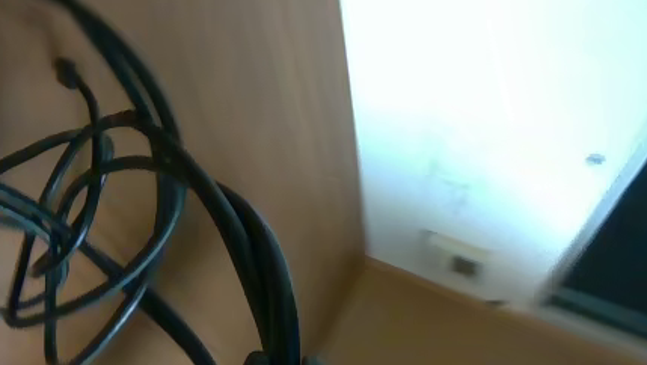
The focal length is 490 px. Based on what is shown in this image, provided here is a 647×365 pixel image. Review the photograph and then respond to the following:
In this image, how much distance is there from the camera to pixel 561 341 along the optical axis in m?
1.044

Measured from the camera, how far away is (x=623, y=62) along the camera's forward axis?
51.2 cm

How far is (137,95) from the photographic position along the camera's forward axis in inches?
13.48

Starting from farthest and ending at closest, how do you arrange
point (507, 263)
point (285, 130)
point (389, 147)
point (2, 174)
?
point (507, 263), point (389, 147), point (285, 130), point (2, 174)

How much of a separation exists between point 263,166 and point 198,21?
0.680 ft

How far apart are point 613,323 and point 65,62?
1102mm

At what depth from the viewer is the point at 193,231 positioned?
474 mm

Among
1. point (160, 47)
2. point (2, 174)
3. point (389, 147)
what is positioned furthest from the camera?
point (389, 147)

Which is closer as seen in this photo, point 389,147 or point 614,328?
point 389,147

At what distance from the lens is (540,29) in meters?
0.522

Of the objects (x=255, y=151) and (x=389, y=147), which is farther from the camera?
(x=389, y=147)

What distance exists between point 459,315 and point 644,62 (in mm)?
731

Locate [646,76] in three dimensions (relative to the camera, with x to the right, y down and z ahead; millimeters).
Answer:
(322, -106, 512)

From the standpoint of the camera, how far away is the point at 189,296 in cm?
50.6

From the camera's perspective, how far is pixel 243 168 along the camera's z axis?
52.4cm

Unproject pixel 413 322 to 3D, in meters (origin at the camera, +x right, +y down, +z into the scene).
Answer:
(0.203, 0.316, 1.109)

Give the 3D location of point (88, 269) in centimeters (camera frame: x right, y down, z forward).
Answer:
(-18.1, 6.6, 36.1)

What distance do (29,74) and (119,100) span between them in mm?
72

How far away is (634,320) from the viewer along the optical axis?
97.9 cm

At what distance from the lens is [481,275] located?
40.14 inches

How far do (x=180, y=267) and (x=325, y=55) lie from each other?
1.020 ft

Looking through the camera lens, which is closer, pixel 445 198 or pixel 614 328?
pixel 445 198

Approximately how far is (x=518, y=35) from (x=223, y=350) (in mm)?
512
